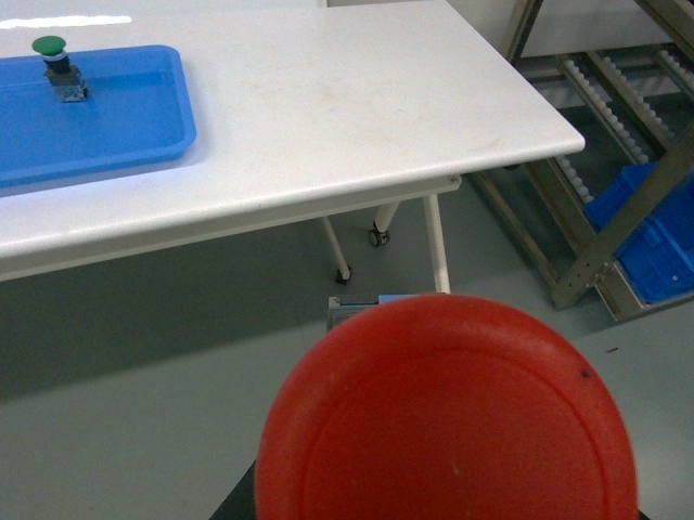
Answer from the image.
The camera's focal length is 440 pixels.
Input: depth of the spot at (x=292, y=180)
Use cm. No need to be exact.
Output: approximately 55 centimeters
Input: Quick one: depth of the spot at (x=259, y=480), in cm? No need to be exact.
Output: approximately 7 centimeters
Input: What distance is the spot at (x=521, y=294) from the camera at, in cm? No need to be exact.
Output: approximately 136 centimeters
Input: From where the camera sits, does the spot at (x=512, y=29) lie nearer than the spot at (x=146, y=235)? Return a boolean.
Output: false
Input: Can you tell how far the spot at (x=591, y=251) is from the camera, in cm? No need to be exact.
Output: approximately 115 centimeters
